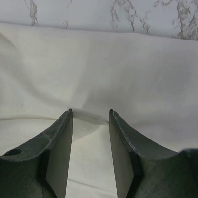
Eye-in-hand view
L/R offset from the gripper to the cloth at [132, 64] = 3.5 cm right
remaining stroke from the jaw tips to the cloth at [132, 64] = 3.4 cm
